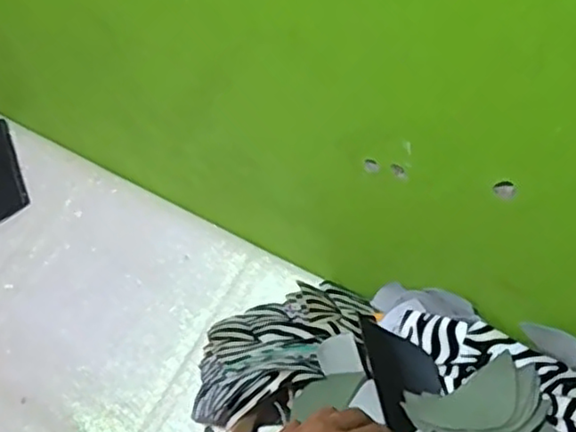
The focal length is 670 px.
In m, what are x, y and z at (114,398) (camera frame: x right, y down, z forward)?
(-0.188, 0.198, 0.742)

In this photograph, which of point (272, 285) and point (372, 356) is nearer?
point (372, 356)

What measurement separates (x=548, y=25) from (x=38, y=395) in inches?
25.16

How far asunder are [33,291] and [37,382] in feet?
0.37

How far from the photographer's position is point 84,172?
0.88 meters

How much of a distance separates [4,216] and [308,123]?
473 millimetres

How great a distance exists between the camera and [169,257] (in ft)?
2.69

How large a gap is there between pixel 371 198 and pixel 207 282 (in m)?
0.28

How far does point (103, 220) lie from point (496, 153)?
0.54m

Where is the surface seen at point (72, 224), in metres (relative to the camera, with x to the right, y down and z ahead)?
(-0.270, 0.011, 0.850)

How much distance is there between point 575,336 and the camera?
1.994ft

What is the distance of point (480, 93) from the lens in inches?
17.69

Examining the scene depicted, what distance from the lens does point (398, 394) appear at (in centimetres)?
64.9

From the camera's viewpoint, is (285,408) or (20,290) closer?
(285,408)

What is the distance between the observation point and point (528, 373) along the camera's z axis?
2.064 feet

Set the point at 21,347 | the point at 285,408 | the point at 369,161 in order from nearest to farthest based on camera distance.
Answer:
the point at 369,161
the point at 285,408
the point at 21,347

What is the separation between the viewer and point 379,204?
60.8cm

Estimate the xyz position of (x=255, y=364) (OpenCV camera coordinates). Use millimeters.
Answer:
(-30, 142, 651)

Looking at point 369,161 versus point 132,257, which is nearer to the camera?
point 369,161

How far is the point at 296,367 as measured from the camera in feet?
2.13

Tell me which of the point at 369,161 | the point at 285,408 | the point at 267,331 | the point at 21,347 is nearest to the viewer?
the point at 369,161

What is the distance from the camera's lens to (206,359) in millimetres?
738

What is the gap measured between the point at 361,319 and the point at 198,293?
208mm
